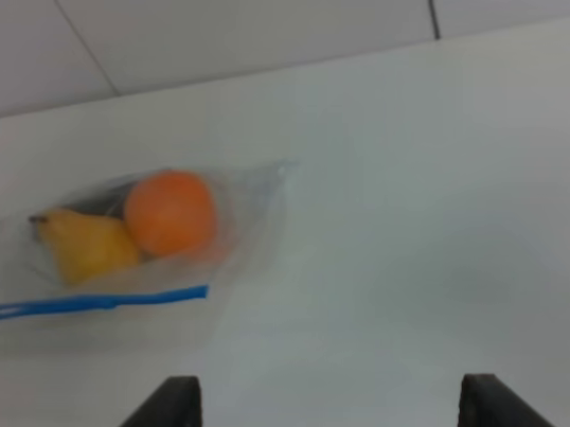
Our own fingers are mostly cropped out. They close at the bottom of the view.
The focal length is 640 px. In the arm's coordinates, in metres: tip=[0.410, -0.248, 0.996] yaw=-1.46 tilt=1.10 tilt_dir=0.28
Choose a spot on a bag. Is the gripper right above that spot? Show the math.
Bag: pixel (116, 249)
Where the gripper would land: below the image
Offset right in the image ≈ -0.234 m
Offset up in the image ≈ 0.277 m
Image right, in the arm's axes = (cos(yaw), sin(yaw)) = (cos(-1.46), sin(-1.46)) = (0.111, -0.994)
Image up, in the arm's axes = (-sin(yaw), cos(yaw)) = (0.994, 0.111)
Move = offset right * image right + offset up * image up = -0.234 * (0.111, -0.994) + 0.277 * (0.994, 0.111) = (0.249, 0.263) m
Goal = tip + move = (0.410, -0.248) + (0.249, 0.263) = (0.659, 0.015) m
Length of the move = sqrt(0.249^2 + 0.263^2) = 0.362 m
Lined up (within 0.02 m)? 0.362 >= 0.02, so no
